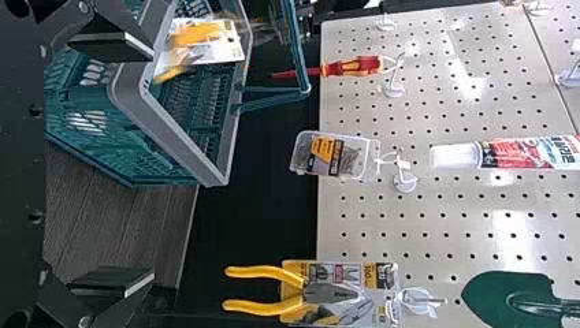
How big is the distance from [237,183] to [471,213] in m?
0.41

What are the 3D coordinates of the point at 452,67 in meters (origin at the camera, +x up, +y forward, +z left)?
(0.177, 0.548, -0.292)

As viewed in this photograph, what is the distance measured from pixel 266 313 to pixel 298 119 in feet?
1.31

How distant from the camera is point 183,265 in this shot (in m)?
0.55

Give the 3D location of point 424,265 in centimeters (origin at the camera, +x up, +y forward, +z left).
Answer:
(-14.4, 41.2, -18.1)

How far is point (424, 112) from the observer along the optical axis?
517 millimetres

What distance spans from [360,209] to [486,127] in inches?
9.87

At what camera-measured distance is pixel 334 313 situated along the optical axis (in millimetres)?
342

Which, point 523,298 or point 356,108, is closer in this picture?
point 523,298

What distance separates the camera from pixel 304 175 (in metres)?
0.56

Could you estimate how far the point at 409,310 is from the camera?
15.11 inches

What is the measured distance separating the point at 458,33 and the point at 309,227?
0.48 metres

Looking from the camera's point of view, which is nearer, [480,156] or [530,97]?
[480,156]

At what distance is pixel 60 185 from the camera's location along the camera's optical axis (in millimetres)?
360

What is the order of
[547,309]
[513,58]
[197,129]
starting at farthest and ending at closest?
[513,58]
[197,129]
[547,309]

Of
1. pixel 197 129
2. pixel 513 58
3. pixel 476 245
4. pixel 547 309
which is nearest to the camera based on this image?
pixel 547 309

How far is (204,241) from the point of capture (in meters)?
0.56

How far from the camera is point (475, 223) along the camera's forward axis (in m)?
0.42

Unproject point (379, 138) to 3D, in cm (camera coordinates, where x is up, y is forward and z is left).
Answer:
(4.1, 51.0, -14.6)

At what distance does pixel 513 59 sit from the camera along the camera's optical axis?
533 mm

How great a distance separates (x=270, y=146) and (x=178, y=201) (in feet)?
0.68

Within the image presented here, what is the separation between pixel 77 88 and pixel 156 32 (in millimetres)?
87
